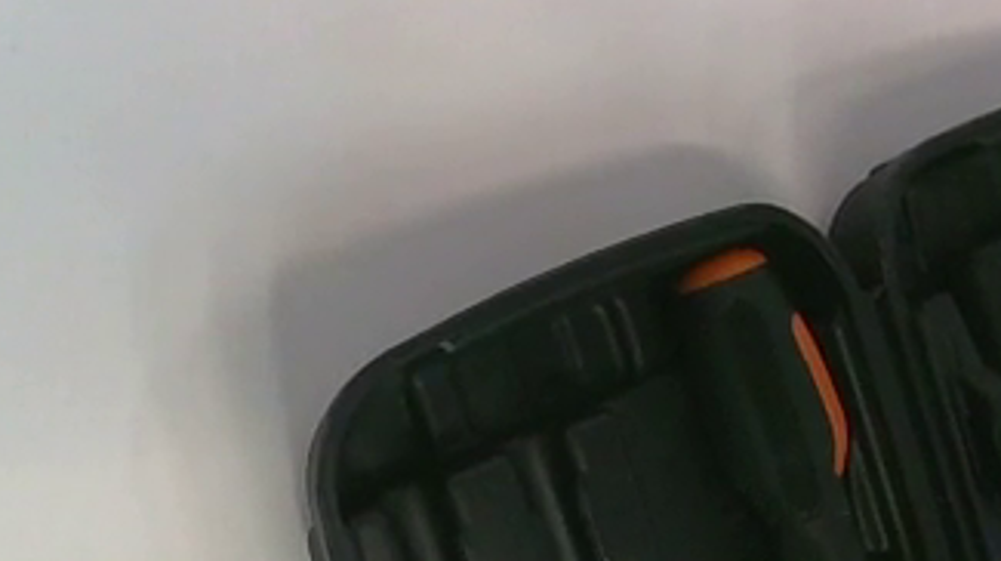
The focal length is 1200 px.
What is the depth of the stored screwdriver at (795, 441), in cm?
28.9
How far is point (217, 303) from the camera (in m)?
0.256
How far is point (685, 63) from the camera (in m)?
0.305
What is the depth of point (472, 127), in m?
0.281
